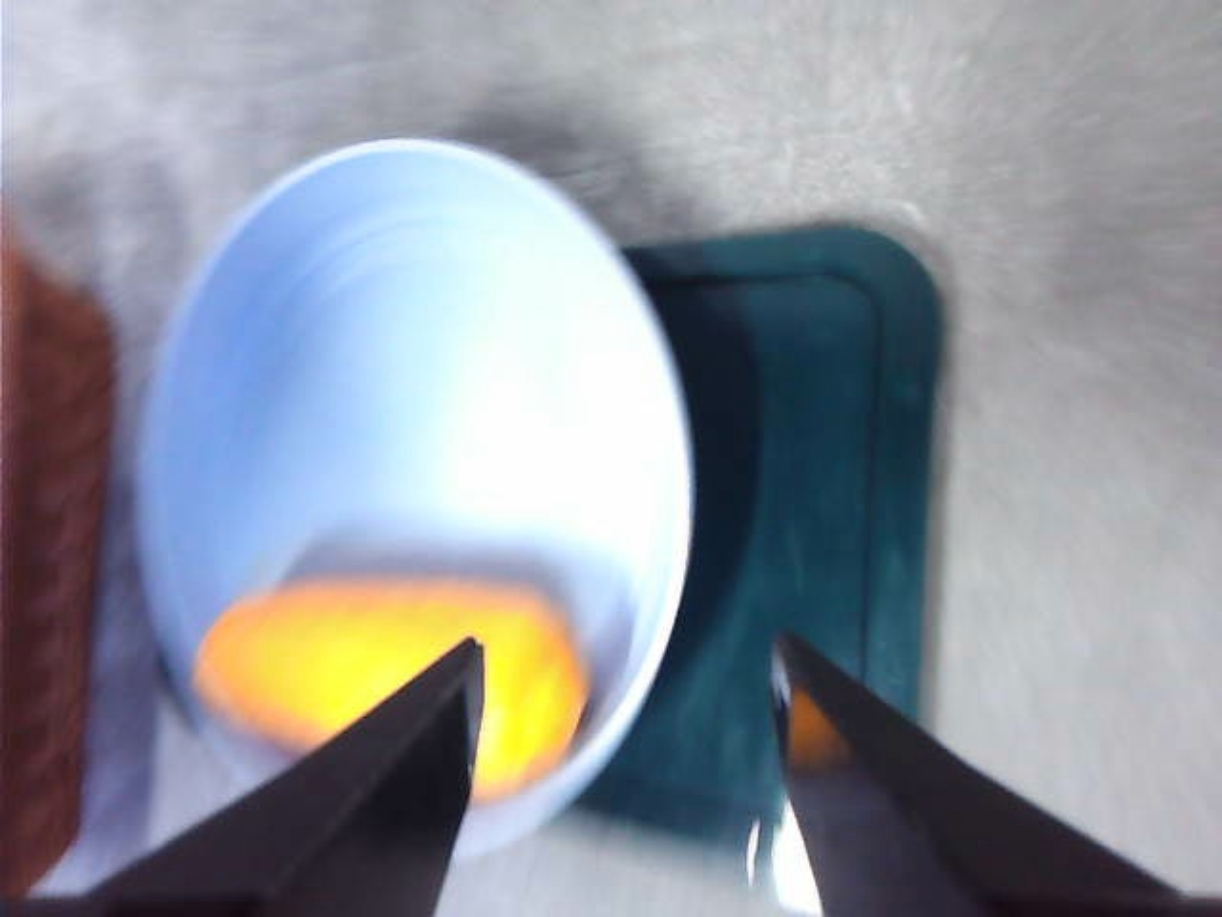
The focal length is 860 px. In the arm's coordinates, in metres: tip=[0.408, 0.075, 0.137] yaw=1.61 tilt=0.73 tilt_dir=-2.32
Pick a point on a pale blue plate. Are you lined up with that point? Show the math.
Pale blue plate: at (403, 325)
Spot straight below the gripper: (848, 624)
Error right in the image: about -0.136 m
Error up in the image: about 0.087 m
Image right, in the arm's axes = (cos(yaw), sin(yaw)) = (cos(1.61), sin(1.61)) = (-0.039, 0.999)
Image up, in the arm's axes = (-sin(yaw), cos(yaw)) = (-0.999, -0.039)
Move = error right * image right + error up * image up = -0.136 * (-0.039, 0.999) + 0.087 * (-0.999, -0.039) = (-0.082, -0.139) m
Goal = tip + move = (0.408, 0.075) + (-0.082, -0.139) = (0.326, -0.064) m
Distance to move = sqrt((-0.082)^2 + (-0.139)^2) = 0.161 m
Lined up (within 0.02 m)? 0.161 >= 0.02, so no
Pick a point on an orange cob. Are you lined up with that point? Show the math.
Orange cob: at (365, 669)
Spot straight below the gripper: (848, 624)
Error right in the image: about -0.112 m
Error up in the image: about -0.015 m
Image right, in the arm's axes = (cos(yaw), sin(yaw)) = (cos(1.61), sin(1.61)) = (-0.039, 0.999)
Image up, in the arm's axes = (-sin(yaw), cos(yaw)) = (-0.999, -0.039)
Move = error right * image right + error up * image up = -0.112 * (-0.039, 0.999) + (-0.015) * (-0.999, -0.039) = (0.019, -0.111) m
Goal = tip + move = (0.408, 0.075) + (0.019, -0.111) = (0.427, -0.036) m
Distance to move = sqrt(0.019^2 + (-0.111)^2) = 0.113 m
Lined up (within 0.02 m)? 0.113 >= 0.02, so no
